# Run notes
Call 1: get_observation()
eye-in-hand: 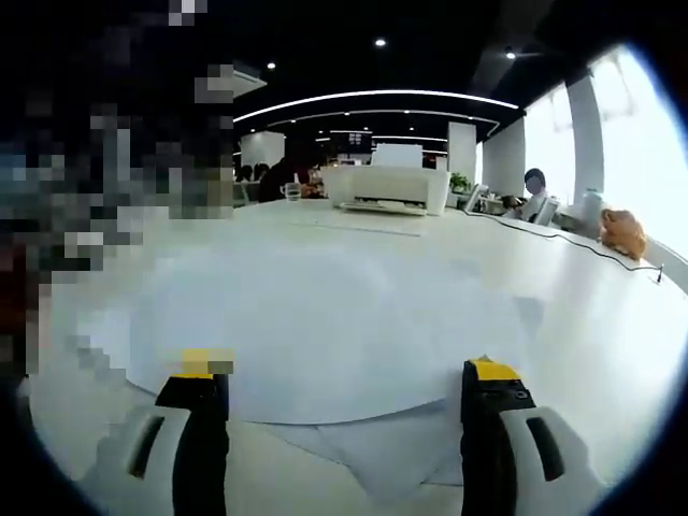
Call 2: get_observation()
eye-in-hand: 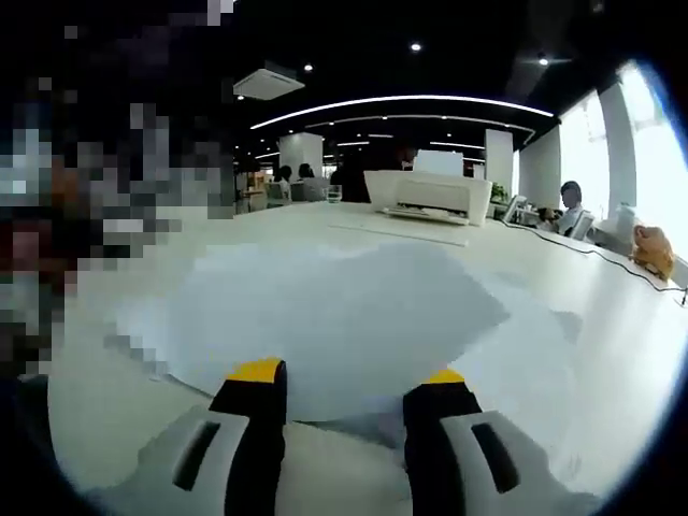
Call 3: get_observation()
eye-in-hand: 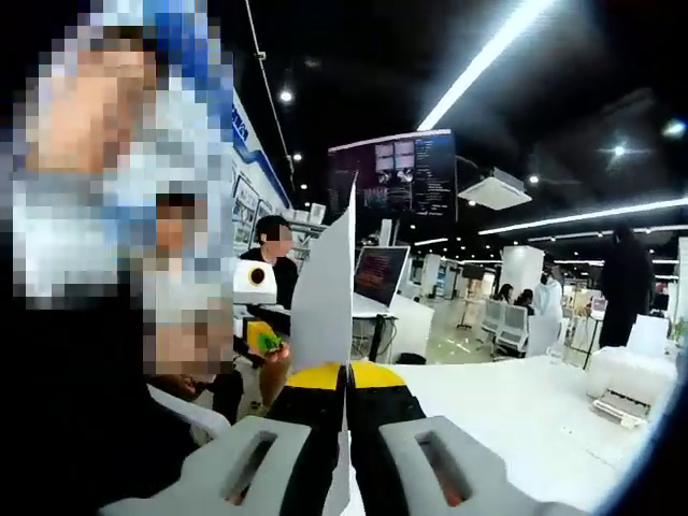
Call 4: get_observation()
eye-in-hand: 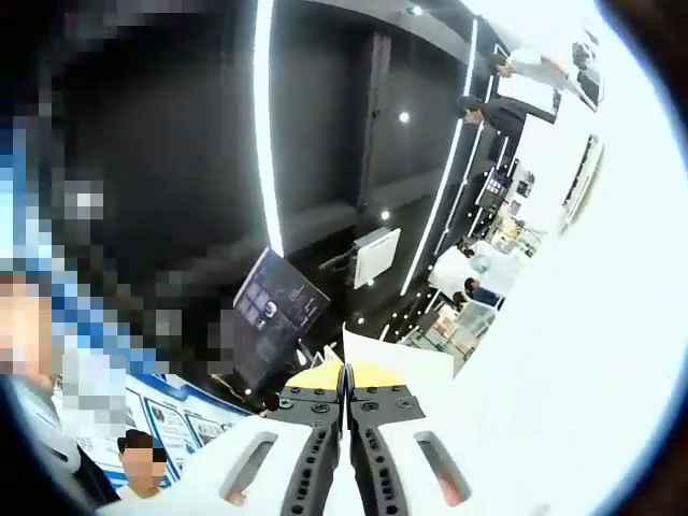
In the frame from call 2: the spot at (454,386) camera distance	3.0 inches.
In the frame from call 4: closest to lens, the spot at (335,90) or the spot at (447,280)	The spot at (335,90).
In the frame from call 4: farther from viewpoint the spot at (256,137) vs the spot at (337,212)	The spot at (337,212).
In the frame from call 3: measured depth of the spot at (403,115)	86.4 inches.
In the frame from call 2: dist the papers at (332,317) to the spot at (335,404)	3.3 inches.
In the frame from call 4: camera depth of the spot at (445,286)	233.2 inches.
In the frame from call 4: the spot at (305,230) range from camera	110.7 inches.
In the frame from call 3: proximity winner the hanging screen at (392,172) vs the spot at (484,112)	The hanging screen at (392,172).
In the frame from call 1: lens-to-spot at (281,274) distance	9.6 inches.
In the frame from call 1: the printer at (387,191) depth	28.2 inches.
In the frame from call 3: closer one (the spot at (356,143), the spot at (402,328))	The spot at (356,143).
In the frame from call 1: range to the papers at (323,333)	5.9 inches.
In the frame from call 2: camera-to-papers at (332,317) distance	6.9 inches.
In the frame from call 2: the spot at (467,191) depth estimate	23.6 inches.
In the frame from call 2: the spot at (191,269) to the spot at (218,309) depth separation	3.4 inches.
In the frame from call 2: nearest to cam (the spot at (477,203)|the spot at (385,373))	The spot at (385,373).
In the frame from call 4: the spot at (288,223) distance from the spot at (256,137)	50.2 inches.
